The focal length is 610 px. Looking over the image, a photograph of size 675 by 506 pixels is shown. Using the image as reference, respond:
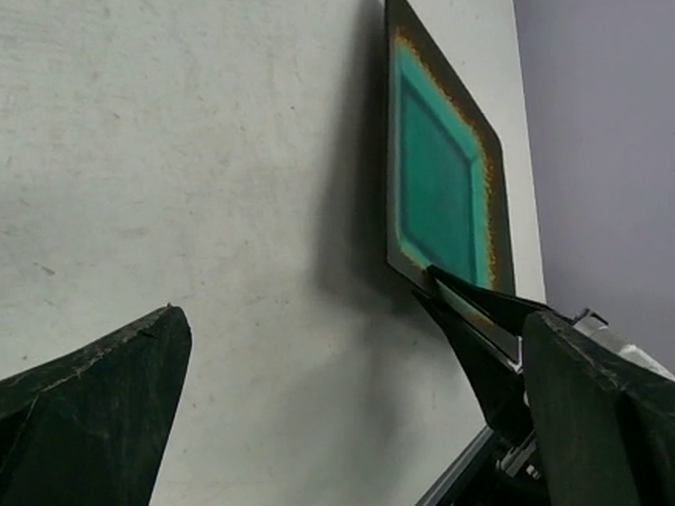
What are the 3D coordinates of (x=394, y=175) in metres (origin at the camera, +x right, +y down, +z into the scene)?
(0.033, -0.045, 0.354)

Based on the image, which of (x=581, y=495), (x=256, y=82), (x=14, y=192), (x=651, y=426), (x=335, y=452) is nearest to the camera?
(x=651, y=426)

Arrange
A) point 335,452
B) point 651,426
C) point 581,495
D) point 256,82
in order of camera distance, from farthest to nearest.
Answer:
1. point 335,452
2. point 256,82
3. point 581,495
4. point 651,426

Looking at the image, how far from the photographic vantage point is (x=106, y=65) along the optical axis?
9.09 inches

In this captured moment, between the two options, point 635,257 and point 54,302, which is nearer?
point 54,302

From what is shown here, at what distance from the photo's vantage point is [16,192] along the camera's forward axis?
0.657ft

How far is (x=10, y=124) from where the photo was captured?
0.657 ft

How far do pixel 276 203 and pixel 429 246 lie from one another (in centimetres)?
12.4

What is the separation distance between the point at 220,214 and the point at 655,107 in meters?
0.57

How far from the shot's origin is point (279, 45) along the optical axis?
31.7 centimetres

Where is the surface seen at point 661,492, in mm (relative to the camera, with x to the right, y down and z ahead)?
(41, 30, 74)

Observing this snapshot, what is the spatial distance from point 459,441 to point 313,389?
0.656 feet

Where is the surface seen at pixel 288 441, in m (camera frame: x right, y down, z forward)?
(-0.024, 0.094, 0.305)

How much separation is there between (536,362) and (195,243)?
0.17 m

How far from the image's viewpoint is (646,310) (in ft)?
2.26

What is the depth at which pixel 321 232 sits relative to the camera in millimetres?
338

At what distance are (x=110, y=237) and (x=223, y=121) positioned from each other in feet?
0.27

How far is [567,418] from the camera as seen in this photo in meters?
0.11

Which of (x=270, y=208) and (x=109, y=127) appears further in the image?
(x=270, y=208)

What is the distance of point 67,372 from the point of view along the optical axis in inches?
4.03

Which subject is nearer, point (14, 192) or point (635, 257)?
point (14, 192)

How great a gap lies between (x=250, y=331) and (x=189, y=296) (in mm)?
40

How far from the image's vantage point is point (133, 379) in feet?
0.40
